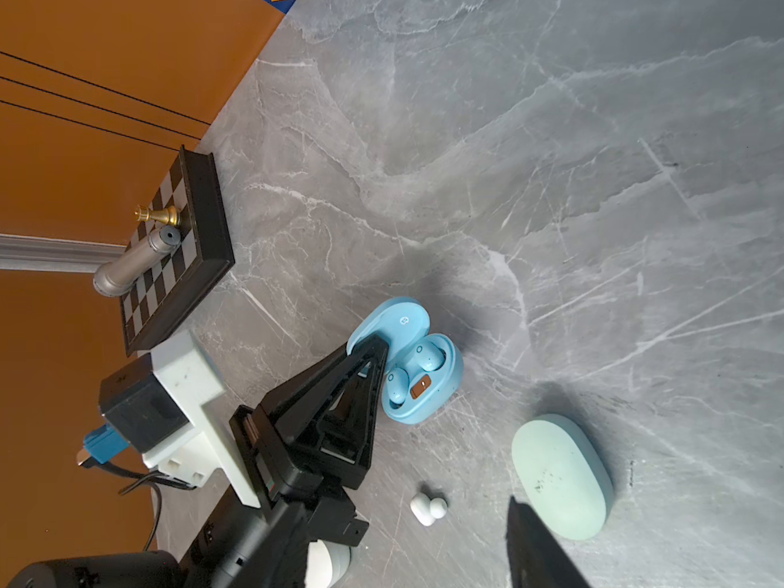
the depth at the mint case @ 560,475, in mm?
=> 207
the depth at the open pale blue case @ 408,412, in mm?
=> 237
From this photo, how wide is the mint case @ 560,475, in mm?
=> 43
